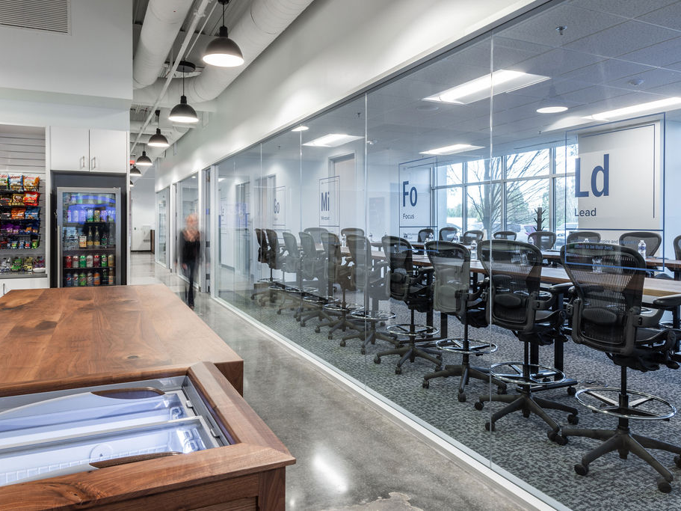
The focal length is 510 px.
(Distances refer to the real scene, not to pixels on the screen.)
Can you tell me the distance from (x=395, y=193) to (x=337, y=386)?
5.72 feet

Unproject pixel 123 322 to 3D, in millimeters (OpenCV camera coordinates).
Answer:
(-870, 267, 2022)

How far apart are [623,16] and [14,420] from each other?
277 centimetres

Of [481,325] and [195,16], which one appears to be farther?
[195,16]

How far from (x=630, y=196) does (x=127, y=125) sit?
5.73m

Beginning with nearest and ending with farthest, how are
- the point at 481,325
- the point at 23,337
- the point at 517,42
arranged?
the point at 23,337, the point at 517,42, the point at 481,325

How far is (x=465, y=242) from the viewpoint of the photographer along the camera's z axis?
126 inches

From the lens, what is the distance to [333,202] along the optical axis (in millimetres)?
4757

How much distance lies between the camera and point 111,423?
1.10 metres

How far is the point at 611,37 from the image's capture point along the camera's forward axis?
234 cm

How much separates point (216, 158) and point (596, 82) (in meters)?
7.13

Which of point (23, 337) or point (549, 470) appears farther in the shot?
point (549, 470)

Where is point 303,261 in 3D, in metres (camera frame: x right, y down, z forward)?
(-0.42, 0.07, 5.73)

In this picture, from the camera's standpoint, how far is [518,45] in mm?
2678

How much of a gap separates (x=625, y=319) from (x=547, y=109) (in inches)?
45.6

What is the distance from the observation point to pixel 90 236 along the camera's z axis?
5.90 metres

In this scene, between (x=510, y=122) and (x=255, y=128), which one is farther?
(x=255, y=128)

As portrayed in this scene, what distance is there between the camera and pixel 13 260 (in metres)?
5.92

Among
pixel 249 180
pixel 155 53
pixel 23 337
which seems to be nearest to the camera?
pixel 23 337

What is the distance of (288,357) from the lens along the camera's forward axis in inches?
206

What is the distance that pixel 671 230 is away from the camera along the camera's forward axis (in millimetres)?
2184

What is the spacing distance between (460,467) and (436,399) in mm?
676

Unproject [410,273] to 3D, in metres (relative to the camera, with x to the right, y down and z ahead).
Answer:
(0.53, 0.14, 3.91)
